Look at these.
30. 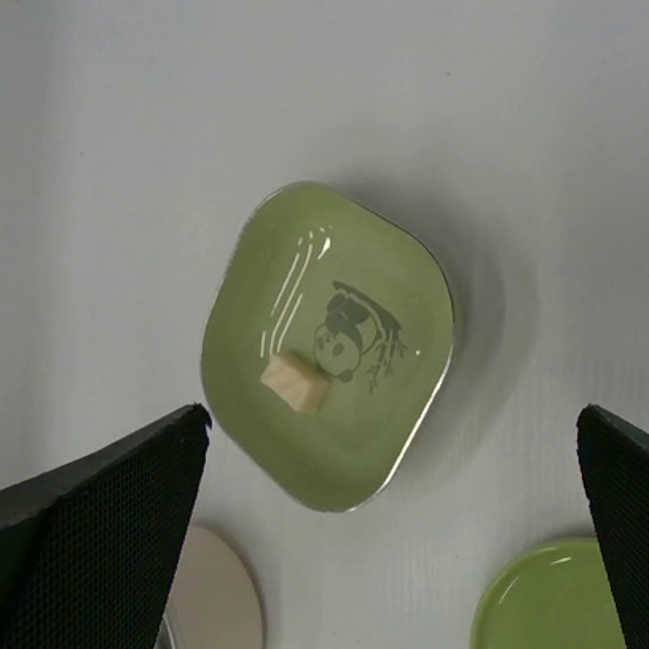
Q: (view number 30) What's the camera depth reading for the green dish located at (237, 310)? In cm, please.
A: 34.3
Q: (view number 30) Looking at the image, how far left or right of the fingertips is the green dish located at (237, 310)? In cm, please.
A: left: 8.7
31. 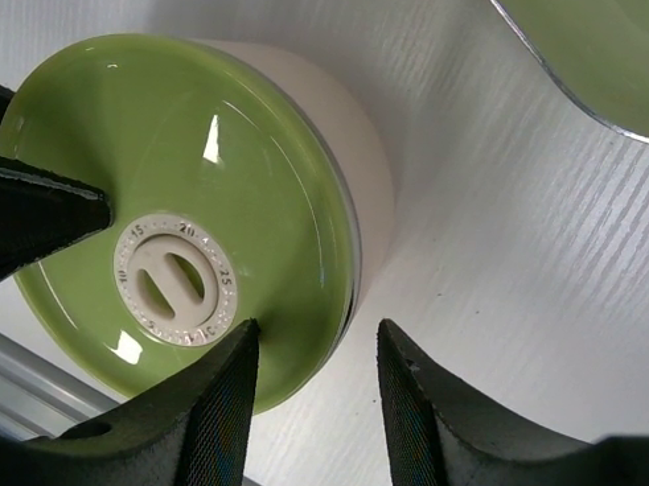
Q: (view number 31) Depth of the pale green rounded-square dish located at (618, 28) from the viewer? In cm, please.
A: 14.8
